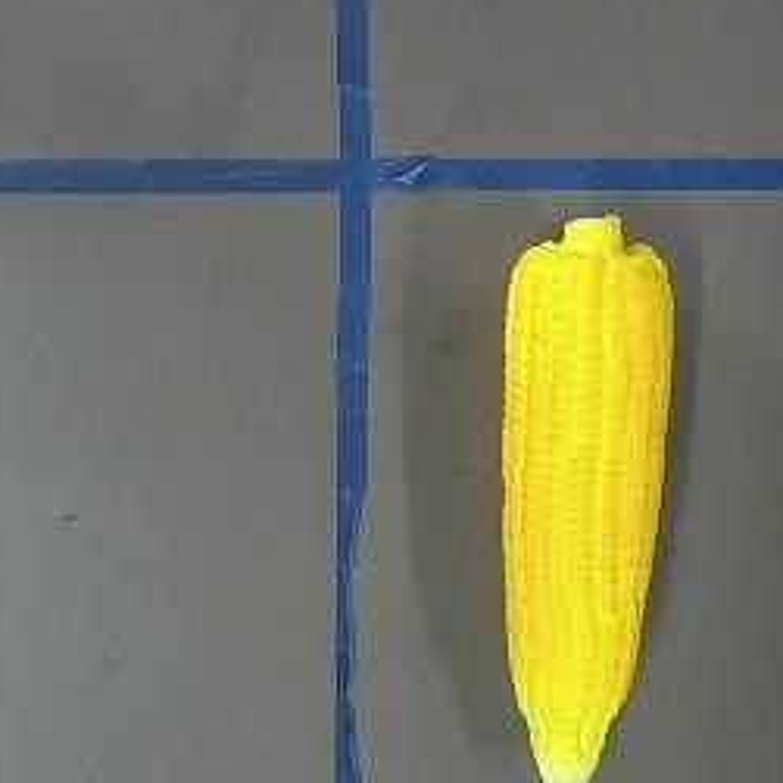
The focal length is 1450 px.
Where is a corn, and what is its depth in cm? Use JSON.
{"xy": [591, 297], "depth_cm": 42.2}
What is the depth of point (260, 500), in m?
0.473
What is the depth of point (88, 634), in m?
0.480
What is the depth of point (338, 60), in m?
0.442
